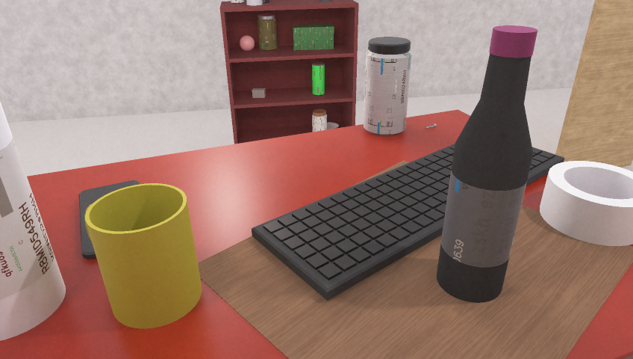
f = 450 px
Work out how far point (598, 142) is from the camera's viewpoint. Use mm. Maybe 2414 millimetres.
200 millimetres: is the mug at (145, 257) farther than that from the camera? yes
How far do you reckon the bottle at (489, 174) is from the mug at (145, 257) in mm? Approximately 274 millimetres.
